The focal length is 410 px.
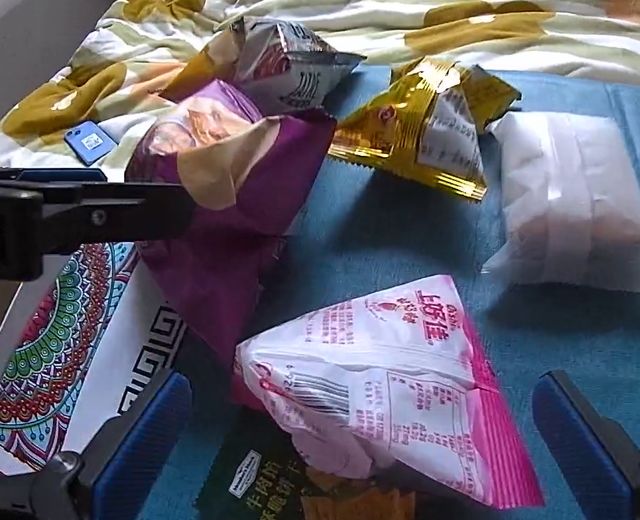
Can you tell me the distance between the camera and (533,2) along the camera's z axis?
0.581 m

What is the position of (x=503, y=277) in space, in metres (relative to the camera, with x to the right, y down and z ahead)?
(0.074, 0.007, 0.153)

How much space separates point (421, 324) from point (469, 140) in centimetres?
9.1

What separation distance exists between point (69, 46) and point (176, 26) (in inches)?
15.62

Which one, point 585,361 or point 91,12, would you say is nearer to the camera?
point 585,361

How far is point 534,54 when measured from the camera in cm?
48.1

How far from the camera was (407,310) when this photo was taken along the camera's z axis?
5.02 inches

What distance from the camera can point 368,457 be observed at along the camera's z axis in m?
0.097

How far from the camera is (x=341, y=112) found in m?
0.255

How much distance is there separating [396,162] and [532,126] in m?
0.067

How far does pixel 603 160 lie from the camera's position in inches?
5.50

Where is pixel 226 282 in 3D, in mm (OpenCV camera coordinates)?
(-37, 9, 159)

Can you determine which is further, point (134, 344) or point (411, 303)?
point (134, 344)

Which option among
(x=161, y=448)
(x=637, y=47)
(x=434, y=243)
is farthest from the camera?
(x=637, y=47)

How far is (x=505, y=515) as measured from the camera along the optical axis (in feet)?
0.364

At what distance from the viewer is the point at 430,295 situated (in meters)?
0.133

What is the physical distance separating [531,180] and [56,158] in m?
0.839

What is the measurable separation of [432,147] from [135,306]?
6.88 inches

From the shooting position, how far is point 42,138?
71.8cm

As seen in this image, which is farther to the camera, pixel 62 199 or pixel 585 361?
pixel 585 361

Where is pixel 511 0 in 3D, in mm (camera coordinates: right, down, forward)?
(350, -496, 597)

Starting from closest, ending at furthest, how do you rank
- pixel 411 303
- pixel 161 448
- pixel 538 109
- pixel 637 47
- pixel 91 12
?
pixel 161 448, pixel 411 303, pixel 538 109, pixel 637 47, pixel 91 12

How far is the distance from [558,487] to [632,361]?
0.058m
